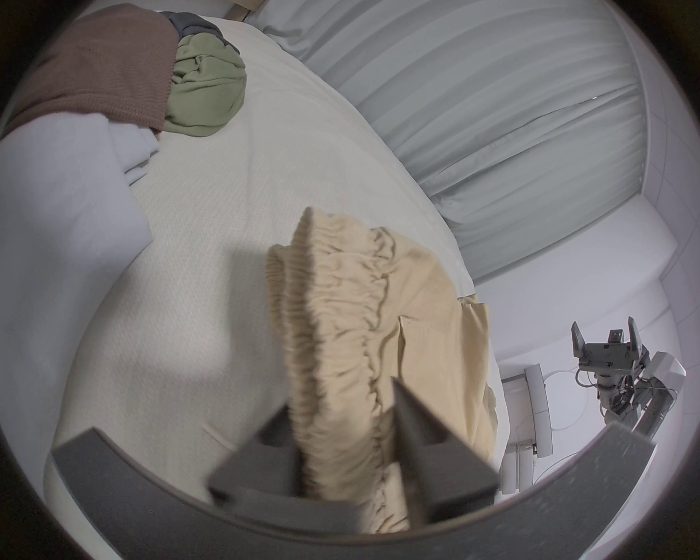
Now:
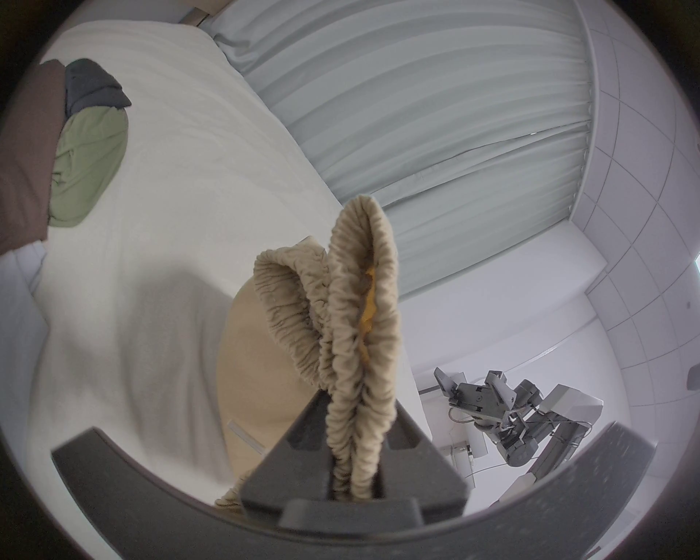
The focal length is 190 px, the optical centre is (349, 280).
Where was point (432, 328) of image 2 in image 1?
[510, 314]
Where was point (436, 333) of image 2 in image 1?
[515, 319]
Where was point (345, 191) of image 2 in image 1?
[420, 167]
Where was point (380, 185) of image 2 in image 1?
[455, 158]
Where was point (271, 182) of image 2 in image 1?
[369, 150]
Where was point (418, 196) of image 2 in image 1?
[494, 168]
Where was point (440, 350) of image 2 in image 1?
[518, 338]
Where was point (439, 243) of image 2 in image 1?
[517, 220]
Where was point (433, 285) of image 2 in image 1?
[510, 267]
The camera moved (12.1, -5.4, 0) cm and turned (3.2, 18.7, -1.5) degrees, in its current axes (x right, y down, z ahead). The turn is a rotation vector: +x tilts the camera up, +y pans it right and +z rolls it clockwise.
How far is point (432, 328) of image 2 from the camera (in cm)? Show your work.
In image 1: (510, 314)
Lens distortion: too large to triangulate
Depth by eye ~ 191.8 cm
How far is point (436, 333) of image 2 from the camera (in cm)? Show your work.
In image 1: (515, 319)
Lens distortion: too large to triangulate
Depth by eye ~ 187.8 cm
